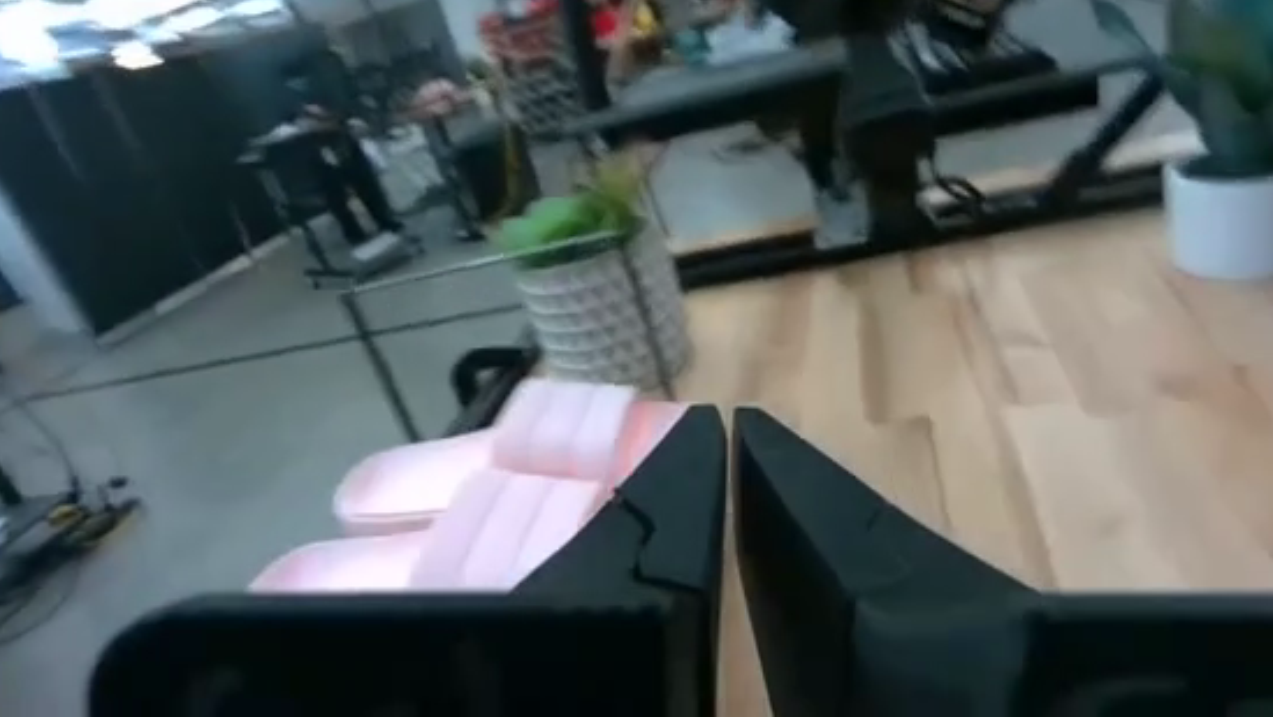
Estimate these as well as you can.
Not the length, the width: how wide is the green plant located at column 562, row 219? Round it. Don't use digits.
Six centimetres
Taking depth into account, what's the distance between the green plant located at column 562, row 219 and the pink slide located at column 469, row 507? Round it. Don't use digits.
Twenty-nine centimetres
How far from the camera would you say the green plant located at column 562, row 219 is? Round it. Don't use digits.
Sixty-one centimetres
